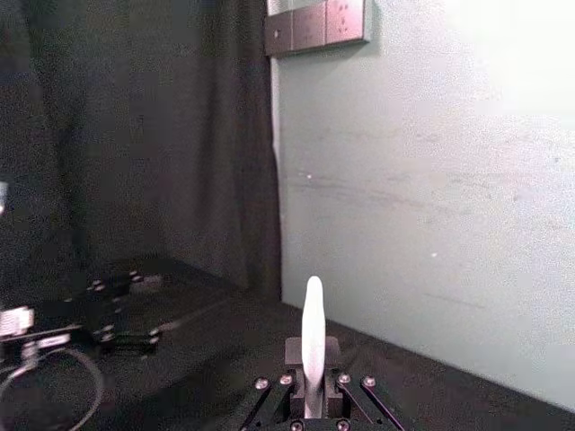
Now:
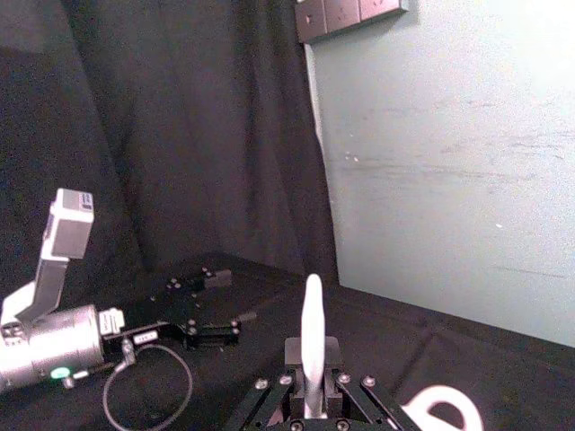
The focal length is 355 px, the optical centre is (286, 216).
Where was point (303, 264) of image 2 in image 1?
[247, 275]
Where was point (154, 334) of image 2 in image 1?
[64, 338]
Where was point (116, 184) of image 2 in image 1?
[54, 172]
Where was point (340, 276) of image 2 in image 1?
[282, 290]
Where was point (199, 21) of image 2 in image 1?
[166, 18]
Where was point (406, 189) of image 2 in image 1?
[353, 211]
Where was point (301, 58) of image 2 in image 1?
[266, 70]
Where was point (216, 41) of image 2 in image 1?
[180, 41]
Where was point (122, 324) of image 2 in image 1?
[29, 325]
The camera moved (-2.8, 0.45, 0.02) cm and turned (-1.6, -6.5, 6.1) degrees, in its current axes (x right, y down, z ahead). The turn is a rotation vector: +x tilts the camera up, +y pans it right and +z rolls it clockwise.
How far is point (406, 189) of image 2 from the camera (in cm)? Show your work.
In image 1: (353, 211)
Lens distortion: small
Without the rotation = (353, 211) rotated by (1.6, 6.5, -6.1) degrees = (394, 191)
Disparity in x = 394 - 406 = -12 px
Pixels from centre = 394 - 286 = 108 px
Depth = (focal length * move right - pixels from centre * move ahead) / disparity = (355 * (-2.8) - 108 * 0.02) / (-12) = (-994 - 2.16) / (-12) = -996.16 / (-12) = 83.0 cm
